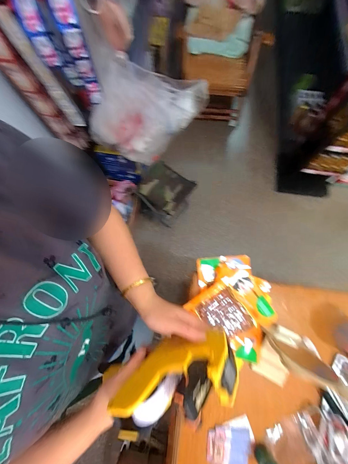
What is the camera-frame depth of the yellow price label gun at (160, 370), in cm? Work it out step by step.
Opposite edges: (108, 404), (237, 369)
True size parallel to the image plane ~ 18.2 cm
Size in pixels = sqrt((237 - 108)**2 + (404 - 369)**2) = 134 px
Focal length ~ 190 px
Depth = focal length * true size / size in pixels = 190 * 18.2 / 134 = 25.8 cm
